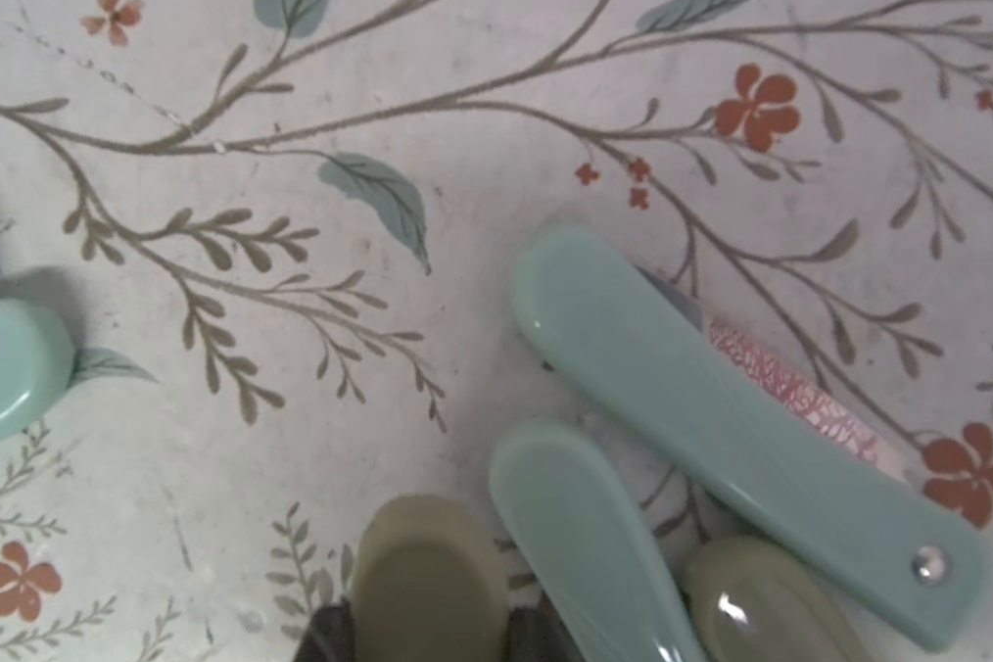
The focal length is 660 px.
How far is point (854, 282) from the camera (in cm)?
12.7
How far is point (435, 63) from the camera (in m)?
0.129
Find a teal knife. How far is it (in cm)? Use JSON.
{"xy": [885, 543], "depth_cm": 11.9}
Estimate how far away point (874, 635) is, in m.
0.126
